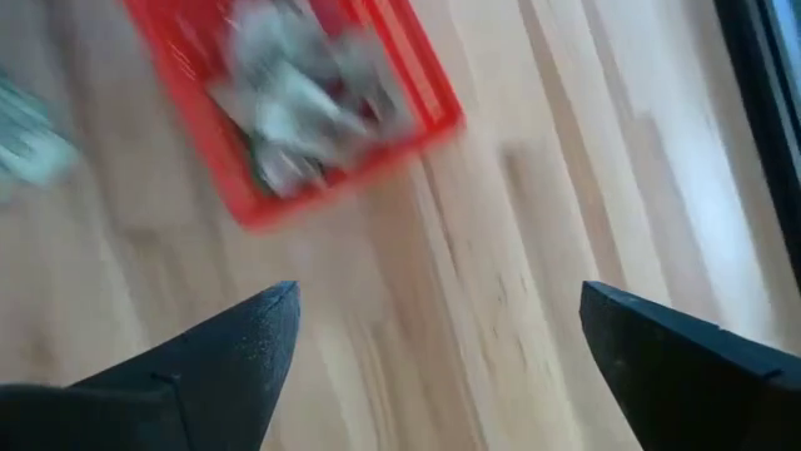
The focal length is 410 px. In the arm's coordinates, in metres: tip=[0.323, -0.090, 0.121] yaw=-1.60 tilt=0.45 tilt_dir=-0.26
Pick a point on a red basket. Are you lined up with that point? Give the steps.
Red basket: at (184, 26)
Going straight down, the gripper lands at: (400, 275)
Error right in the image ~ -0.122 m
Error up in the image ~ 0.137 m
Image right, in the arm's axes = (cos(yaw), sin(yaw)) = (cos(-1.60), sin(-1.60)) = (-0.029, -1.000)
Image up, in the arm's axes = (-sin(yaw), cos(yaw)) = (1.000, -0.029)
Move = error right * image right + error up * image up = -0.122 * (-0.029, -1.000) + 0.137 * (1.000, -0.029) = (0.141, 0.118) m
Goal = tip + move = (0.323, -0.090) + (0.141, 0.118) = (0.464, 0.028) m
Distance to move = sqrt(0.141**2 + 0.118**2) = 0.184 m
Lined up (within 0.02 m)? 0.184 >= 0.02, so no
